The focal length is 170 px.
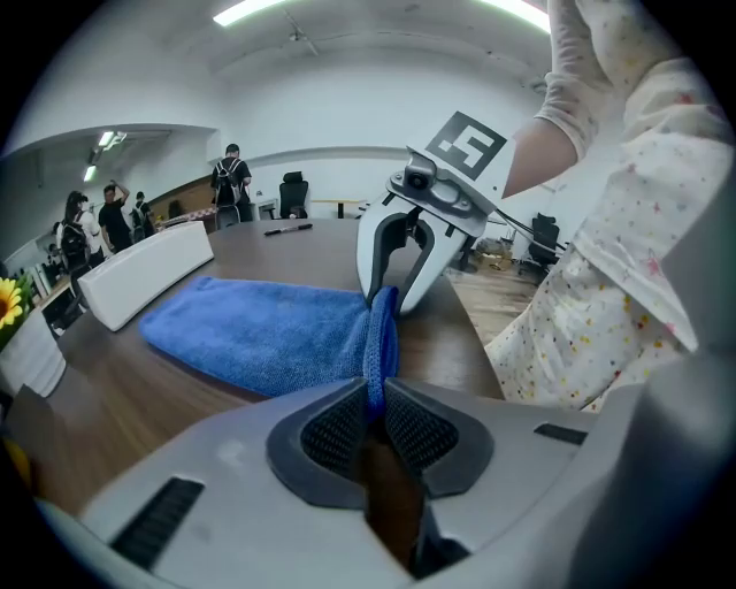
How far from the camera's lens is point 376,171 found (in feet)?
7.110

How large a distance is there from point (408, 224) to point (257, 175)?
336.6cm

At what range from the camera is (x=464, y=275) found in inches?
81.86

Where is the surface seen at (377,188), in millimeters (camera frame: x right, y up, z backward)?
(97, 1534, -2282)

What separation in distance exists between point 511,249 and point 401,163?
2.210m

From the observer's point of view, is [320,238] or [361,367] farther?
[320,238]

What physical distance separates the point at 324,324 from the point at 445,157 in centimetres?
16.9

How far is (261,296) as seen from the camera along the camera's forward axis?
177mm

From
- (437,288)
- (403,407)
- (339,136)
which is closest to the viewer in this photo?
(403,407)

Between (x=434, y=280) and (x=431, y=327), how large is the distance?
50 millimetres

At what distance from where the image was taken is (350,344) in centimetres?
13.1

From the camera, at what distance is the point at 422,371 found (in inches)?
4.93

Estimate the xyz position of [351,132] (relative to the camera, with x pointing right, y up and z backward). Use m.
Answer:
(-0.268, 2.195, -1.853)

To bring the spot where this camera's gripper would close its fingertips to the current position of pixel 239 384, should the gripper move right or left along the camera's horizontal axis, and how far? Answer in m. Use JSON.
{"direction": "left", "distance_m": 0.102}

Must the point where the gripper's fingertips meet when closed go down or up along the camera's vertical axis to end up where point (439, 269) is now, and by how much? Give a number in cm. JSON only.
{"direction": "up", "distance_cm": 7.5}

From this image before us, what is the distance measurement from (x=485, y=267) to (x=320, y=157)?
2965 millimetres

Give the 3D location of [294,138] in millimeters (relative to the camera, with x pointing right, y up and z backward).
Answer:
(-1096, 2247, -1889)

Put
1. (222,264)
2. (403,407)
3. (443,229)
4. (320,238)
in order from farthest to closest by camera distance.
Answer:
(320,238), (222,264), (443,229), (403,407)

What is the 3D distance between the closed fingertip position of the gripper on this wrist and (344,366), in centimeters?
2.9

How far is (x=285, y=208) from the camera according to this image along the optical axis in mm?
2355

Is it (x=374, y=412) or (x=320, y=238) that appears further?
(x=320, y=238)

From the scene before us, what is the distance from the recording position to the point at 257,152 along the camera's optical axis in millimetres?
1964

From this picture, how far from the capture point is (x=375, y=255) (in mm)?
152

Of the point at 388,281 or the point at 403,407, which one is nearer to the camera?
the point at 403,407

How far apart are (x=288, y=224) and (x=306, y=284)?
1.450 feet

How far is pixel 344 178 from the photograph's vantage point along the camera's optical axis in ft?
7.370

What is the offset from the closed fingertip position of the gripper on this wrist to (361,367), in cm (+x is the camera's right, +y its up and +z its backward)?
(-1.5, 0.1, -0.9)
